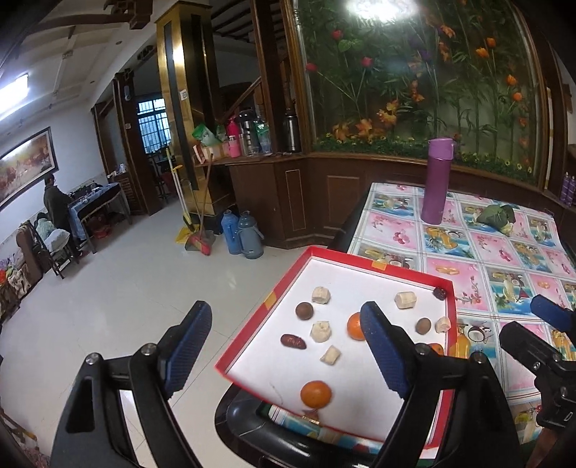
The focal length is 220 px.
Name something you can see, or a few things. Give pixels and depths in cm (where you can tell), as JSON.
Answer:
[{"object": "person", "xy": [54, 202]}, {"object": "red tray", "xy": [396, 268], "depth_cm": 33.2}, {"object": "purple flask", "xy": [437, 182], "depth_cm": 43.0}]

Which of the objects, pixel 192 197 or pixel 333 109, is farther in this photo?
pixel 192 197

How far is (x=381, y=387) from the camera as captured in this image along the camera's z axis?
197mm

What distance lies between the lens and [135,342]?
1136mm

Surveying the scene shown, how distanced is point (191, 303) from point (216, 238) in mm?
869

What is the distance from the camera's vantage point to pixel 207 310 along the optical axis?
107mm

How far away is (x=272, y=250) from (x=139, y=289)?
1.25m

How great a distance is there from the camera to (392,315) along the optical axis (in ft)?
0.93

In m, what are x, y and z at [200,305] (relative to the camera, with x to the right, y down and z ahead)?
(-0.044, 0.032, 0.105)

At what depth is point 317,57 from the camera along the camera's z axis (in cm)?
110.8

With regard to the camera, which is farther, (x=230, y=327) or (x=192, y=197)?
(x=192, y=197)

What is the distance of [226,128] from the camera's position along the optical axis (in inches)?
71.30

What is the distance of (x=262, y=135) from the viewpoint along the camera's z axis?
62.94 inches

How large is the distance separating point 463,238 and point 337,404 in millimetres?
482

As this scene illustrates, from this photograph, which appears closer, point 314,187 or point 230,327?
point 230,327

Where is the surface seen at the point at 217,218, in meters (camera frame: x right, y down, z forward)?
(-0.680, -0.248, 2.132)

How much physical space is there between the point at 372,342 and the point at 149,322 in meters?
1.65

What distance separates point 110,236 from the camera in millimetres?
2709
